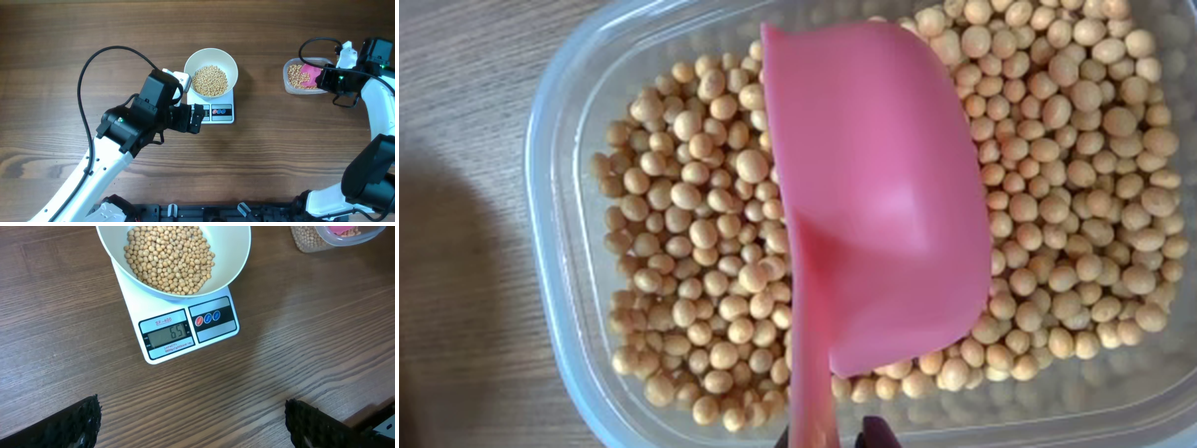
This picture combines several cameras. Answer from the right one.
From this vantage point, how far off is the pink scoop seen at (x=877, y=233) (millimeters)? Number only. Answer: 106
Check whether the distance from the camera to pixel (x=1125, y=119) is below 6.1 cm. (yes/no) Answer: No
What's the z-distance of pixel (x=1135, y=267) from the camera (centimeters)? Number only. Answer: 14
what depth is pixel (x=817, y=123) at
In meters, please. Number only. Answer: 0.11
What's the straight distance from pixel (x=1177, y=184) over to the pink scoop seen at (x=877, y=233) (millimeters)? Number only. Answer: 80
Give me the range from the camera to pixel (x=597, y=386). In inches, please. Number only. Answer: 6
